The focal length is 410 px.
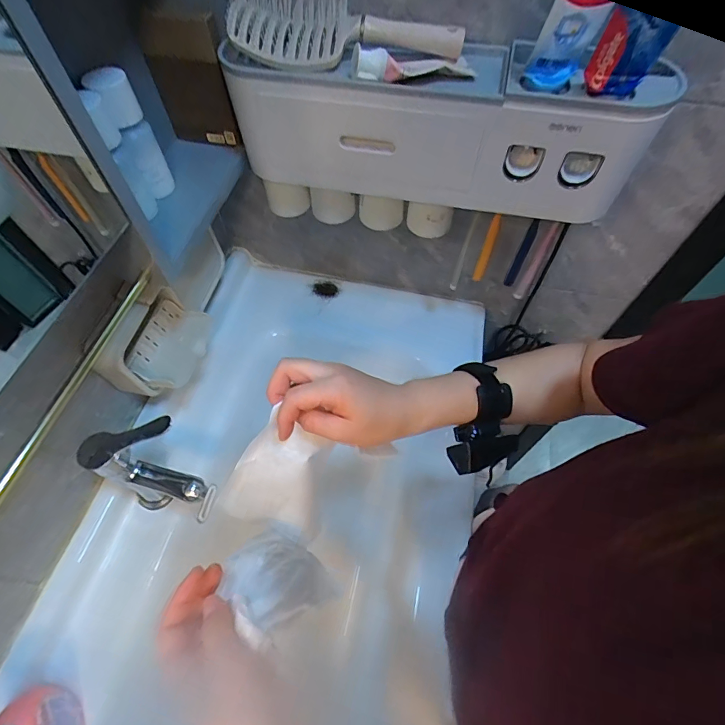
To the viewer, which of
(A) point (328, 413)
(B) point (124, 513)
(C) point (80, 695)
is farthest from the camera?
(B) point (124, 513)

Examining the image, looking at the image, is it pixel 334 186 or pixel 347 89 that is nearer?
pixel 347 89

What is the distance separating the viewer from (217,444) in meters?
0.634

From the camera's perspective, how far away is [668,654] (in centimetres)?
18.3

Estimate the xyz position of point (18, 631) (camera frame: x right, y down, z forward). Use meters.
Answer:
(-0.389, 0.305, 0.463)

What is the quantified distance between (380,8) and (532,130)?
311 millimetres

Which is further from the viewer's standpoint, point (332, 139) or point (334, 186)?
point (334, 186)

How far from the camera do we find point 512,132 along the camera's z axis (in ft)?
1.328

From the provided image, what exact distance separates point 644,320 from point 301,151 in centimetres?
59.4

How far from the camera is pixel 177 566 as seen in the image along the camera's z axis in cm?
56.8

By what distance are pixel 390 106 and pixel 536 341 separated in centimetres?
55.0

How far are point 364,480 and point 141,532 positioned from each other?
32.1 cm

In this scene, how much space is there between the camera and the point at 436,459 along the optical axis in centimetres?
58.1

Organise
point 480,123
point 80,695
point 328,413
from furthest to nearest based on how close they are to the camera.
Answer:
point 80,695, point 480,123, point 328,413

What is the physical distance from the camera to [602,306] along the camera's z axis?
72.3cm

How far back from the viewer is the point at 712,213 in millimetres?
526

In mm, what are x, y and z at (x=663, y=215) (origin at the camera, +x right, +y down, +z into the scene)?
(410, -200, 557)

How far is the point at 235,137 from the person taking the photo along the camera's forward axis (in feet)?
1.814

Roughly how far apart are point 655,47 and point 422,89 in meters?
0.193

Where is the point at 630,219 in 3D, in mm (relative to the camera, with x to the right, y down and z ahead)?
(364, -195, 556)

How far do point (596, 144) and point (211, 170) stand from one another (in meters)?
0.469

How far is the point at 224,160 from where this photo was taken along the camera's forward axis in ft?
1.885

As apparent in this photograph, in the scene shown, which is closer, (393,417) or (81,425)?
(393,417)
